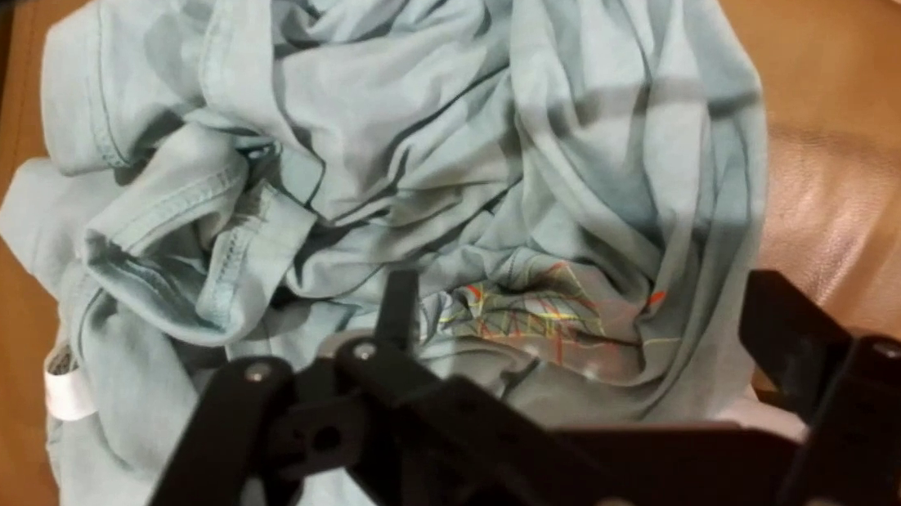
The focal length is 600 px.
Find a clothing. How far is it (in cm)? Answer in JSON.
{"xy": [410, 127], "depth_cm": 21.3}
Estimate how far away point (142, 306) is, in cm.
19.7
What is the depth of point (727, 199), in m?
0.22
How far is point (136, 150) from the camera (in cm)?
20.8
